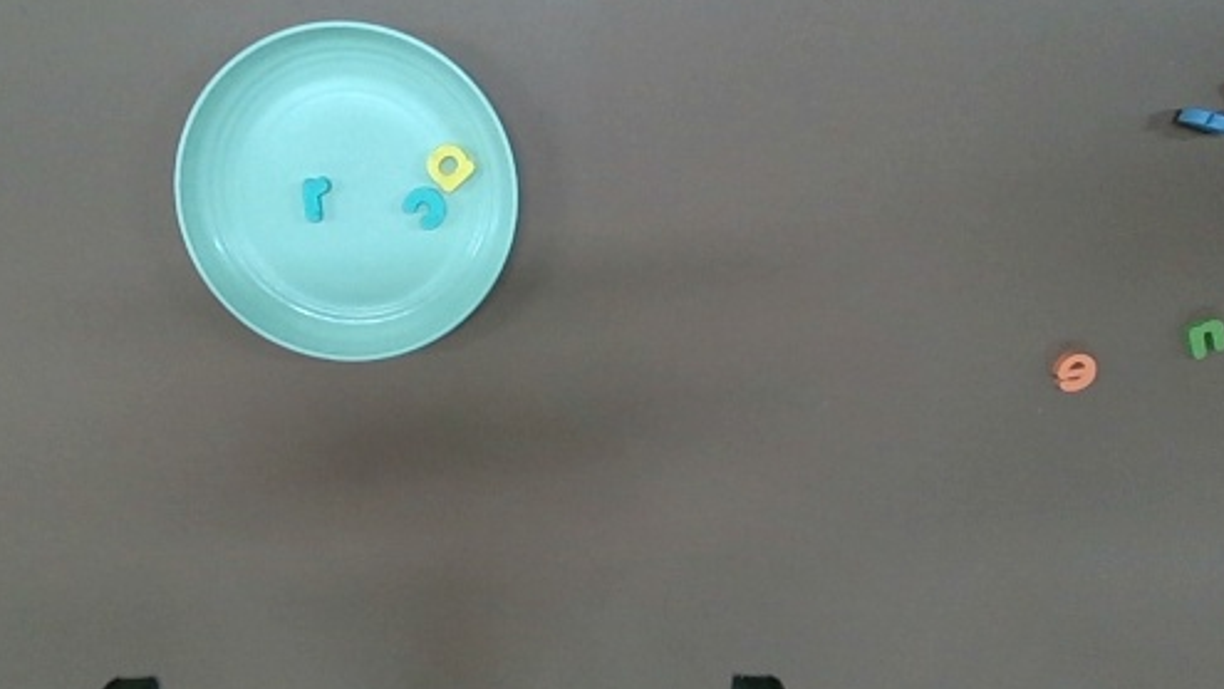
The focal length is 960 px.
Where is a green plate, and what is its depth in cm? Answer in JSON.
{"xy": [367, 266], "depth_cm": 59.0}
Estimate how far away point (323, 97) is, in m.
0.56
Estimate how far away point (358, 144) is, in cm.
57.0
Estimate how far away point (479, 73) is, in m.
0.56
